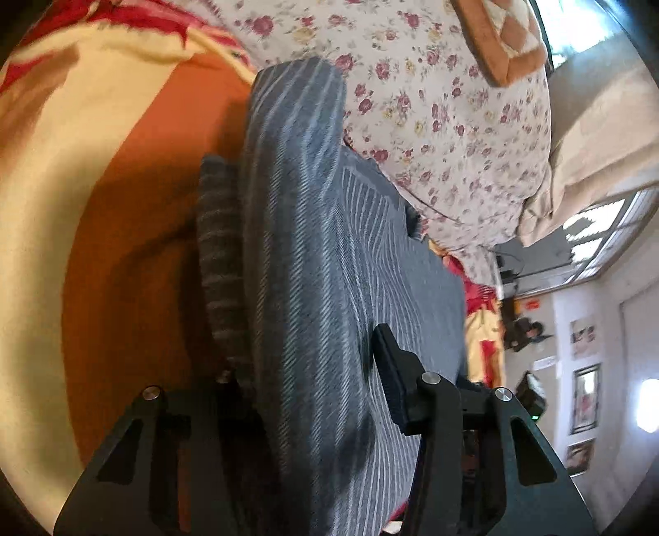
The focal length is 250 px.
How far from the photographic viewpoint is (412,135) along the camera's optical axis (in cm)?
35.3

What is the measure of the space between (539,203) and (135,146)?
1.05 metres

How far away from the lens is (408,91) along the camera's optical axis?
0.30m

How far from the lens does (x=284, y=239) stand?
3.07 inches

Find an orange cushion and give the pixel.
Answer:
[502,37]

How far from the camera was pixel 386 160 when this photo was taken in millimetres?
375

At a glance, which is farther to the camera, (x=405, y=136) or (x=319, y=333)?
(x=405, y=136)

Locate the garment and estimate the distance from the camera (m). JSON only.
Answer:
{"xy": [312, 256], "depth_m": 0.079}

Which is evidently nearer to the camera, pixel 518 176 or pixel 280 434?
pixel 280 434

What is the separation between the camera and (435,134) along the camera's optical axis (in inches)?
14.79

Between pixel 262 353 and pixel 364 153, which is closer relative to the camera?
pixel 262 353

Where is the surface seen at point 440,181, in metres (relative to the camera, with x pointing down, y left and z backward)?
(-0.178, -0.231, -0.455)

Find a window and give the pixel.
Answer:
(609, 230)

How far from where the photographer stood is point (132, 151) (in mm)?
83

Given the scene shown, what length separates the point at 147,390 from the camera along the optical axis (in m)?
0.07

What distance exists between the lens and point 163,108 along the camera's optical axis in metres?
0.10

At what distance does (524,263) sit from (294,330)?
1.39 meters

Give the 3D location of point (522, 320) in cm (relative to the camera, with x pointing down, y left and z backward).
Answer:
(76.6, -299.5, -296.2)

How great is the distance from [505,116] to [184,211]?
61.8 centimetres

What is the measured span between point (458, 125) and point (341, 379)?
1.718 ft
